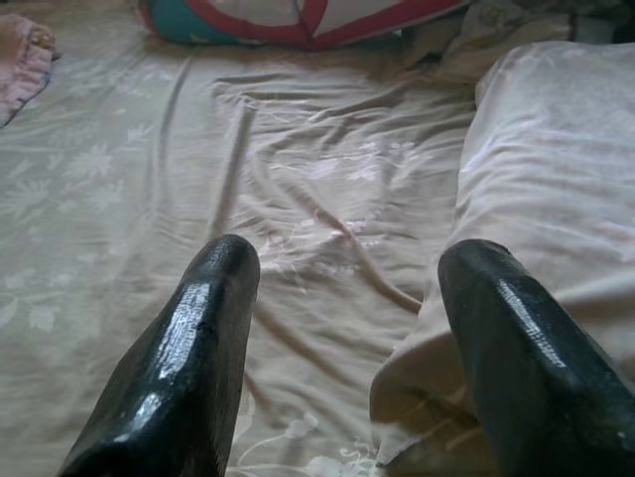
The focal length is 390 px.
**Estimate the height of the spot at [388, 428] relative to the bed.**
2.4 cm

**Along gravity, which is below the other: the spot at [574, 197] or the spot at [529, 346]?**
The spot at [574, 197]

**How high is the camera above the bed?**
37.7 cm

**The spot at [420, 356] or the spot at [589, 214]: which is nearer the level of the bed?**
The spot at [420, 356]

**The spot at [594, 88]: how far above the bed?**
11.1 cm

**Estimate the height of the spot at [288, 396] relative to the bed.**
0.0 cm

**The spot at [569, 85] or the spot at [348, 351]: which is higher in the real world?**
The spot at [569, 85]

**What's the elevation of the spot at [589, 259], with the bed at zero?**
12.4 cm

